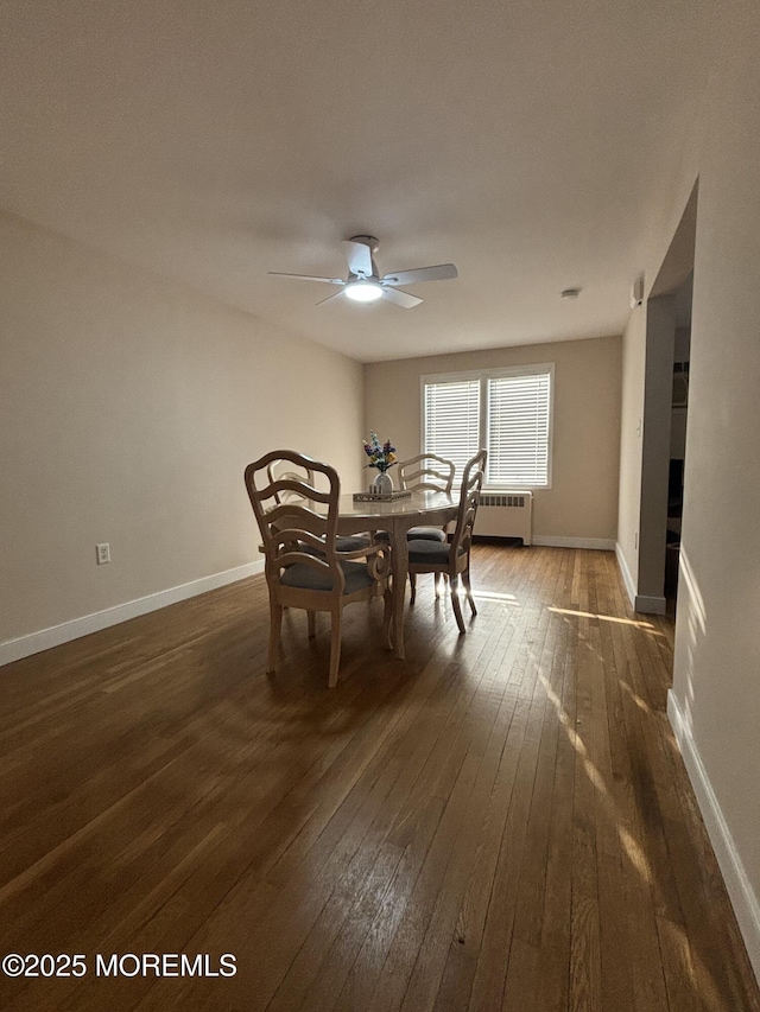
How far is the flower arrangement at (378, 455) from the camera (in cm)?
300.2
